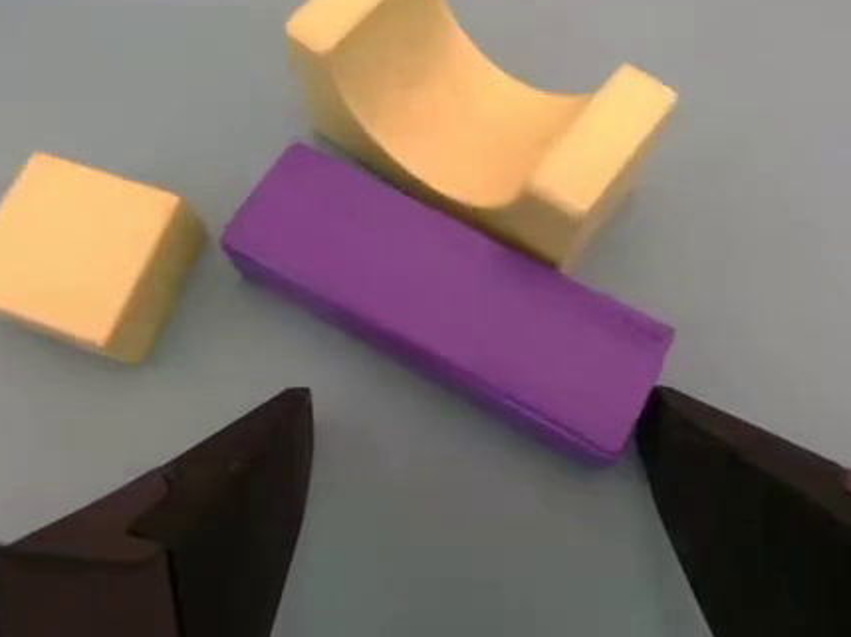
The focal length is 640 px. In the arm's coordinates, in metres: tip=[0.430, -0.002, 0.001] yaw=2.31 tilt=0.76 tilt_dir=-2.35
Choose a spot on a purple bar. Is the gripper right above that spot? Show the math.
Purple bar: at (445, 300)
Spot straight below the gripper: (472, 411)
Error right in the picture ≈ -0.004 m
Error up in the picture ≈ 0.016 m
Picture right, in the arm's axes = (cos(yaw), sin(yaw)) = (cos(2.31), sin(2.31)) = (-0.674, 0.739)
Picture up, in the arm's axes = (-sin(yaw), cos(yaw)) = (-0.739, -0.674)
Move = error right × picture right + error up × picture up = -0.004 × (-0.674, 0.739) + 0.016 × (-0.739, -0.674) = (-0.009, -0.014) m
Goal = tip + move = (0.430, -0.002) + (-0.009, -0.014) = (0.421, -0.016) m
Length of the move = √((-0.009)² + (-0.014)²) = 0.017 m
Lined up (within 0.02 m)? 0.017 < 0.02, so yes
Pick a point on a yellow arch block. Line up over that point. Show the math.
Yellow arch block: at (473, 104)
Spot straight below the gripper: (472, 411)
Error right in the picture ≈ 0.002 m
Error up in the picture ≈ 0.055 m
Picture right, in the arm's axes = (cos(yaw), sin(yaw)) = (cos(2.31), sin(2.31)) = (-0.674, 0.739)
Picture up, in the arm's axes = (-sin(yaw), cos(yaw)) = (-0.739, -0.674)
Move = error right × picture right + error up × picture up = 0.002 × (-0.674, 0.739) + 0.055 × (-0.739, -0.674) = (-0.042, -0.036) m
Goal = tip + move = (0.430, -0.002) + (-0.042, -0.036) = (0.388, -0.038) m
Length of the move = √((-0.042)² + (-0.036)²) = 0.055 m
Lined up before moving (within 0.02 m)? 0.055 ≥ 0.02, so no
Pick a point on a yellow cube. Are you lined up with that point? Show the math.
Yellow cube: at (78, 256)
Spot straight below the gripper: (472, 411)
Error right in the picture ≈ -0.067 m
Error up in the picture ≈ 0.025 m
Picture right, in the arm's axes = (cos(yaw), sin(yaw)) = (cos(2.31), sin(2.31)) = (-0.674, 0.739)
Picture up, in the arm's axes = (-sin(yaw), cos(yaw)) = (-0.739, -0.674)
Move = error right × picture right + error up × picture up = -0.067 × (-0.674, 0.739) + 0.025 × (-0.739, -0.674) = (0.027, -0.066) m
Goal = tip + move = (0.430, -0.002) + (0.027, -0.066) = (0.457, -0.068) m
Length of the move = √(0.027² + (-0.066)²) = 0.071 m
Lined up (within 0.02 m)? 0.071 ≥ 0.02, so no
